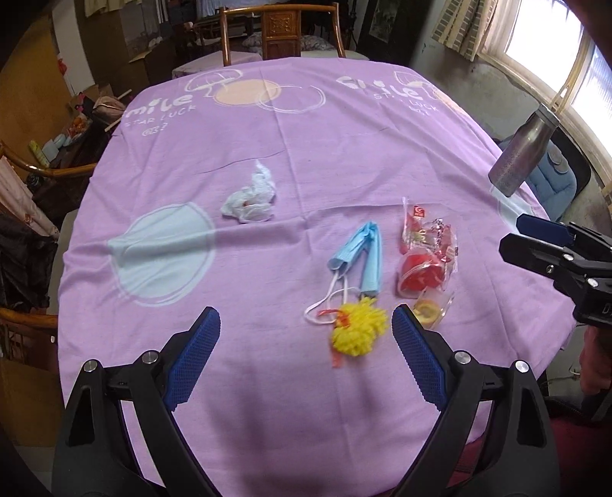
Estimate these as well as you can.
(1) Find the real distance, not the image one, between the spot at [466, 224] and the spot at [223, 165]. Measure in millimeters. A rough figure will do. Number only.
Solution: 368
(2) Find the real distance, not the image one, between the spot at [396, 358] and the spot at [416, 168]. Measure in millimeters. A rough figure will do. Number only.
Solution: 284
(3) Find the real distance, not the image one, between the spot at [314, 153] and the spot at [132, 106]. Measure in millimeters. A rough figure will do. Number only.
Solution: 548
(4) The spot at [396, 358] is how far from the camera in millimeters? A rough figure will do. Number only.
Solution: 204
